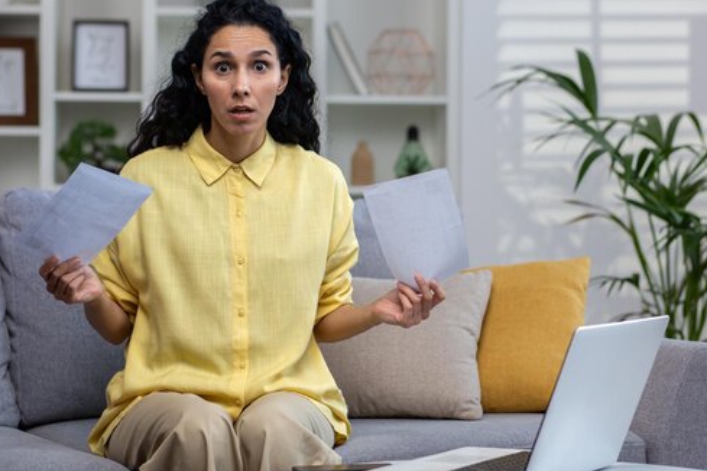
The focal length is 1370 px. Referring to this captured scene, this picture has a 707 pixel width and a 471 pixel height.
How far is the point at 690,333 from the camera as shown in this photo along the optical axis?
377 cm

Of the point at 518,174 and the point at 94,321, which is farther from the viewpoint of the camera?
the point at 518,174

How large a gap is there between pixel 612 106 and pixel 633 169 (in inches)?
19.8

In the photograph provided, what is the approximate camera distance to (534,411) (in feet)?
9.66

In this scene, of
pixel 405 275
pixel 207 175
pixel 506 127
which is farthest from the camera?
pixel 506 127

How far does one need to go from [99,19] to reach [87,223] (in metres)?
2.65

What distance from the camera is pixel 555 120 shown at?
4251mm

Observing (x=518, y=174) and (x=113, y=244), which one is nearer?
(x=113, y=244)

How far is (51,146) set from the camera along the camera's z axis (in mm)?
4273

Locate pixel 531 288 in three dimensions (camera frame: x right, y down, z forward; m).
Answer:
(0.39, 0.12, 3.02)

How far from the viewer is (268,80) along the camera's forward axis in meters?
2.45

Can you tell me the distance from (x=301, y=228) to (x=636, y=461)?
81 centimetres

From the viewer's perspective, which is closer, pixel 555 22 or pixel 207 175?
pixel 207 175

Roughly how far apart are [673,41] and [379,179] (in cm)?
107

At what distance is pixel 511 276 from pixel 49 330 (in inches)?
39.7

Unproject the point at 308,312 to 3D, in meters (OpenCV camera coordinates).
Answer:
(-0.08, 0.14, 2.47)

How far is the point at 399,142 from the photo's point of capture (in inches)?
181

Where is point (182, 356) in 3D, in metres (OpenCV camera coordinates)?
(-0.30, 0.21, 2.42)

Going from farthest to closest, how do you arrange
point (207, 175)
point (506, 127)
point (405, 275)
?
point (506, 127), point (207, 175), point (405, 275)

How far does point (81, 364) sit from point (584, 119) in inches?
74.7

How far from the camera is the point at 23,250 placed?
2.85 meters

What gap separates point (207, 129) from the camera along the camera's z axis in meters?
2.59

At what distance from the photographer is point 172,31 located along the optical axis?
4479 millimetres
